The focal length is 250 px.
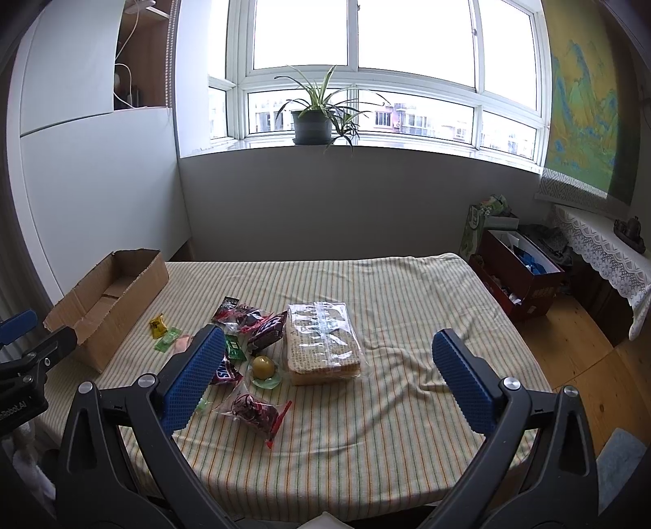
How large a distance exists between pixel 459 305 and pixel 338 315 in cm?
20.4

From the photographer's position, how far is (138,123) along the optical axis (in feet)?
1.624

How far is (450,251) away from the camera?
959 millimetres

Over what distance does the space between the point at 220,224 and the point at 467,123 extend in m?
1.662

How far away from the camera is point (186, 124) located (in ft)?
2.459

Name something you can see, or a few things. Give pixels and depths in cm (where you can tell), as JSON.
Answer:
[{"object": "red-sealed packet", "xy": [254, 409], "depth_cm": 19.8}, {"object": "jelly cup", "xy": [263, 368], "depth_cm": 26.1}, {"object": "lace-covered shelf", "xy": [602, 252]}, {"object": "dark red box", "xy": [525, 277], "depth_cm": 55.6}]

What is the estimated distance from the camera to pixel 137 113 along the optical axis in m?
0.477

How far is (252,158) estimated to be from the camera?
0.772m

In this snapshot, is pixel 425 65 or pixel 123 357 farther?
pixel 425 65

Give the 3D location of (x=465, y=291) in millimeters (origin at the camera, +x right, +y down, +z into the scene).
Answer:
(238, 60, 382)

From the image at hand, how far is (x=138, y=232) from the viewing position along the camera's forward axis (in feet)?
1.890

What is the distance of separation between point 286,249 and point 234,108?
102.1 centimetres

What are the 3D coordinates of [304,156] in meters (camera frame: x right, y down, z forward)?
(-0.075, -0.328, 0.775)

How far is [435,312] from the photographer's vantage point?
0.360 metres

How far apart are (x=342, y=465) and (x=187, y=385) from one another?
0.631ft

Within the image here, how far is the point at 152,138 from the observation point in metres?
0.585

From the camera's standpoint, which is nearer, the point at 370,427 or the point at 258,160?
the point at 370,427

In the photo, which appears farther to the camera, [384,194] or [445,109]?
[445,109]
